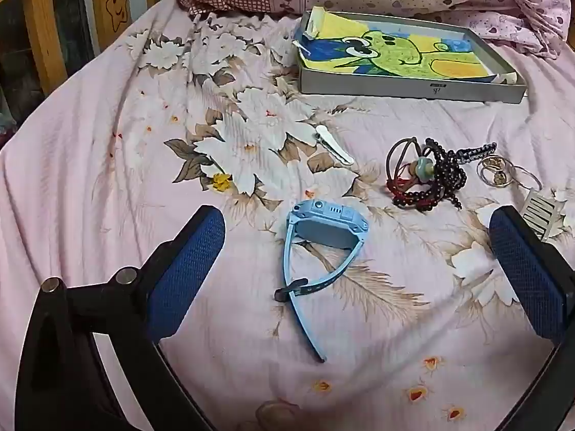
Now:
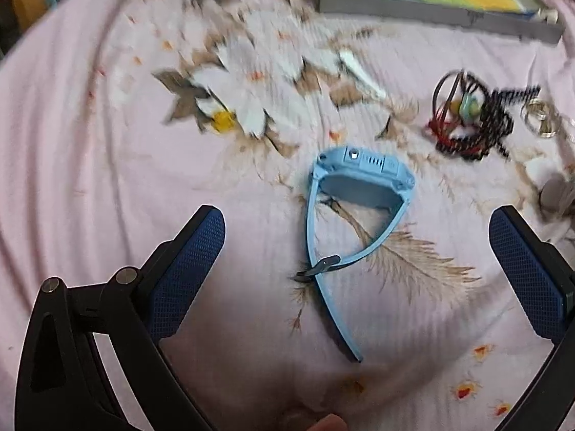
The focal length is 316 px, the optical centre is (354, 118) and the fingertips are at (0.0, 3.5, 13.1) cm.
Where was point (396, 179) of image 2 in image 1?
[352, 223]
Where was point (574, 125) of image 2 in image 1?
[530, 174]
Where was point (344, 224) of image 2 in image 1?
[315, 260]
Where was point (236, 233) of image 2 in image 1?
[230, 266]
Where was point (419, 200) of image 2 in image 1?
[376, 242]
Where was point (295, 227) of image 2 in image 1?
[276, 262]
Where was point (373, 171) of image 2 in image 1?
[334, 217]
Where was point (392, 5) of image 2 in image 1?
[365, 82]
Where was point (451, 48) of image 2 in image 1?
[415, 118]
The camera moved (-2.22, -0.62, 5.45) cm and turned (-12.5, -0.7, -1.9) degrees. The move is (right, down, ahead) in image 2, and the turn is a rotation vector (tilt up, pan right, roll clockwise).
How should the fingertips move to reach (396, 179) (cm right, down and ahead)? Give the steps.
Match in image 1: (352, 223)
Lens distortion: small
Corrected for the turn = (352, 223) rotated by (12.5, 0.7, 1.9) degrees = (354, 151)
Disparity in x = 354 - 396 = -42 px
Pixels from centre = 354 - 354 = 0 px
Depth = (focal length * move right - pixels from centre * move ahead) / disparity = (316 * (-2.22) - 0 * 5.45) / (-42) = (-701.52 - 0) / (-42) = -701.52 / (-42) = 16.7 cm
Right of the camera = (x - centre x) * depth / focal length = (396 - 354) * 16.7 / 316 = 2.2 cm
Down from the camera = (y - centre y) * depth / focal length = (179 - 118) * 16.7 / 316 = 3.2 cm
Offset = (right, down, depth) - fingertips = (2.2, 3.2, 16.7) - (0.0, 3.5, 13.1) = (2.2, -0.3, 3.6) cm
Between the fingers? no
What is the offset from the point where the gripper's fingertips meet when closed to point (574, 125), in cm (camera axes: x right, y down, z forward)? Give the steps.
Match in image 1: (530, 174)
Lens distortion: too large to triangulate
Depth ≈ 26.4 cm
Right of the camera ≈ 22.5 cm
Down from the camera ≈ 0.8 cm
Offset = (right, down, depth) - fingertips = (22.5, 0.8, 26.4) - (0.0, 3.5, 13.1) = (22.5, -2.7, 13.3) cm
Between the fingers? no
